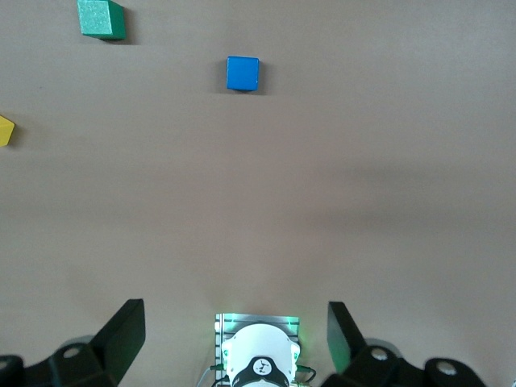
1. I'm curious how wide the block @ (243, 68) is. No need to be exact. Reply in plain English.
Probably around 0.05 m.
